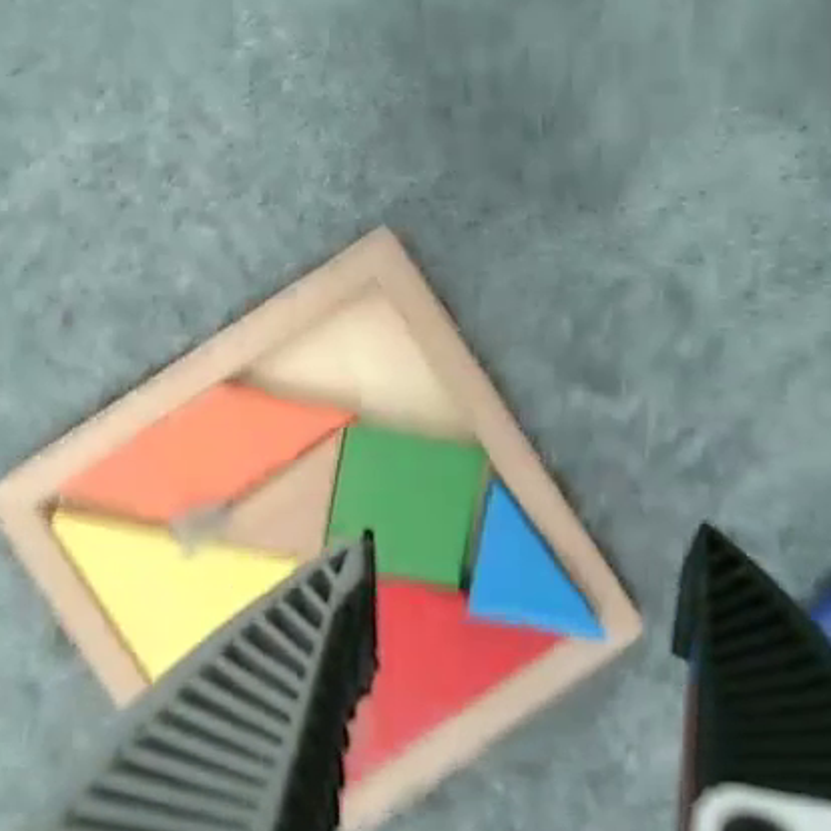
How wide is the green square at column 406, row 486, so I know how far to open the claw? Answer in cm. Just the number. 3.5
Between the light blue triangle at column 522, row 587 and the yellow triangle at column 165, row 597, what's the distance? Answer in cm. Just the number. 8.9
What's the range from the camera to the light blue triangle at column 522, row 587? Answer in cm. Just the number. 22.5
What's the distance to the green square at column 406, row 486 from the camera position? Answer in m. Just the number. 0.224
